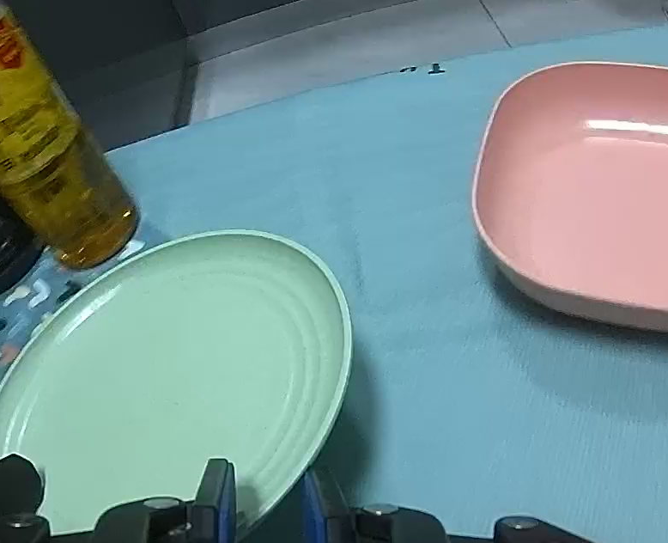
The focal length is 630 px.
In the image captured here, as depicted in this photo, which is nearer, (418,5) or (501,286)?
(501,286)

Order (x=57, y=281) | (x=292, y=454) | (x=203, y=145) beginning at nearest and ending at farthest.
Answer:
(x=292, y=454)
(x=57, y=281)
(x=203, y=145)

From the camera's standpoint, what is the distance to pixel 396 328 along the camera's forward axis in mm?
239

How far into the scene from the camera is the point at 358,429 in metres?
0.22

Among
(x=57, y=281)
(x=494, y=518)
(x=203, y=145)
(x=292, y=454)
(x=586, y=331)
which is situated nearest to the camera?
(x=292, y=454)

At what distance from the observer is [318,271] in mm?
182

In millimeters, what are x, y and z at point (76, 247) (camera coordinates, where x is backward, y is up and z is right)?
(-303, 14, -128)

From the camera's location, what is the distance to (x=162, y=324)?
0.20m

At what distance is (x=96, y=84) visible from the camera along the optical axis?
881mm

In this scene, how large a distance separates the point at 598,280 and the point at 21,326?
0.27 m

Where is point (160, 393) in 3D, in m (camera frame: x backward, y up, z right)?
(-0.177, -0.035, -0.050)

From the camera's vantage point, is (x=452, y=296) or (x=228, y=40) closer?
(x=452, y=296)

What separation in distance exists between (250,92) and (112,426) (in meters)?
1.22

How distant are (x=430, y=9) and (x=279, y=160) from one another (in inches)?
46.25

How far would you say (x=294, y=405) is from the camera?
15.9cm

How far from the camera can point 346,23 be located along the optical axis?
1390mm

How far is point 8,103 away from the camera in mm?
239

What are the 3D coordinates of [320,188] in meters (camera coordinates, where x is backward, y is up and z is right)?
(-0.300, 0.039, -0.006)

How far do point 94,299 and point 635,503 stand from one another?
189 mm

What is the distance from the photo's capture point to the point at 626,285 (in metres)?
0.22

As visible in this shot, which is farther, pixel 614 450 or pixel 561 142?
pixel 561 142

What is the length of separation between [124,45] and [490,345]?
0.98 m

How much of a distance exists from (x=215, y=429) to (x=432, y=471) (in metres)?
0.08
